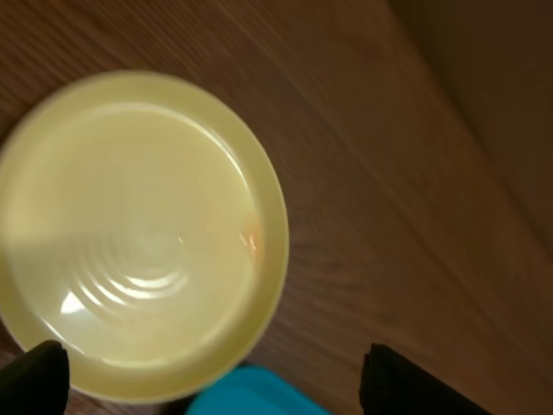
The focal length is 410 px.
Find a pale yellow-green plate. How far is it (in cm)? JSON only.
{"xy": [135, 232], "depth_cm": 24.8}
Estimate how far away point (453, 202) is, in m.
0.446
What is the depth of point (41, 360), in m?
0.082
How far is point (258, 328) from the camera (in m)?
0.266
